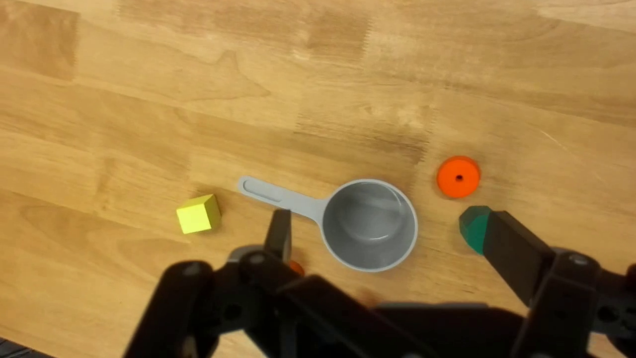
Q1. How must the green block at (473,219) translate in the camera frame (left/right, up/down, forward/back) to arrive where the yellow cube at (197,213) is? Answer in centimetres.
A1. left: 26.8, up: 0.1, forward: 5.7

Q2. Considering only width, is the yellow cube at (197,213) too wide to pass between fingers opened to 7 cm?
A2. no

